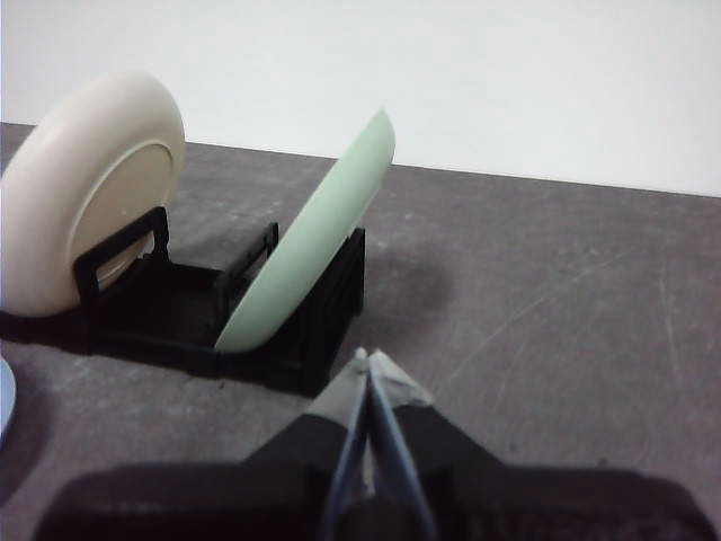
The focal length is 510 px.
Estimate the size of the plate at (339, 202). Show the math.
True size ~ 16.7 cm
Edges: (235, 350), (391, 128)
Size in the image = sqrt((391 - 235)**2 + (350 - 128)**2) = 271 px
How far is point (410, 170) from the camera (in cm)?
77.5
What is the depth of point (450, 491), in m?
0.060
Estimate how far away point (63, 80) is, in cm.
86.5
